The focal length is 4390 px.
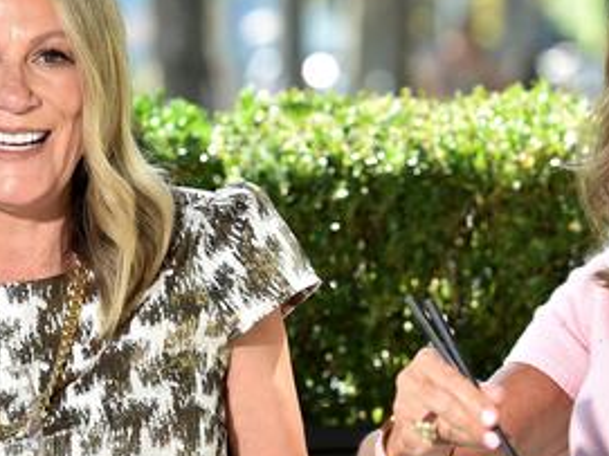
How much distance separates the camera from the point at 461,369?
20.2 ft

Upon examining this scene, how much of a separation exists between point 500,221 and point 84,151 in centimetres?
263

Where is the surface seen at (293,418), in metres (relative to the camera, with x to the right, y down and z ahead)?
(-0.02, 0.33, 7.57)

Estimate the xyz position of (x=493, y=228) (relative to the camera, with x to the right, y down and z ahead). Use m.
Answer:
(0.43, 0.00, 9.95)

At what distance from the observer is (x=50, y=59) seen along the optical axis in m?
7.37

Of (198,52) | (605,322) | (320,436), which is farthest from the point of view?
(198,52)

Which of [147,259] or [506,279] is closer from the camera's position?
[147,259]

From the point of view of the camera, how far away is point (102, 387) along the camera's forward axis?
24.2 ft

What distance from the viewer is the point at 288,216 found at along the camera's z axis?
989 cm

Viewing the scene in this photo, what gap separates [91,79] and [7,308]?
0.41 metres

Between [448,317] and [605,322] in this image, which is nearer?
[605,322]

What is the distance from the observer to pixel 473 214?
9.99m

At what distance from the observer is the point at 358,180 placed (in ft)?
32.5

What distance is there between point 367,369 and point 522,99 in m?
0.86

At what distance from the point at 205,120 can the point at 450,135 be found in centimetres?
74

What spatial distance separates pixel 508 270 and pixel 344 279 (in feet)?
1.22

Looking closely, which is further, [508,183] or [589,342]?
[508,183]

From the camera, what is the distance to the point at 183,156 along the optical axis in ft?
32.0

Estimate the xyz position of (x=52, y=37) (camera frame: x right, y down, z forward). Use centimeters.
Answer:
(-42, -32, 737)

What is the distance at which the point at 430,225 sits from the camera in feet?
32.6

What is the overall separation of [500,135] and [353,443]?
2.95 ft

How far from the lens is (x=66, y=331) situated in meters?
7.38

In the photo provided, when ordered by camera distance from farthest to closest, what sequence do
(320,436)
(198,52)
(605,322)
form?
(198,52) → (320,436) → (605,322)
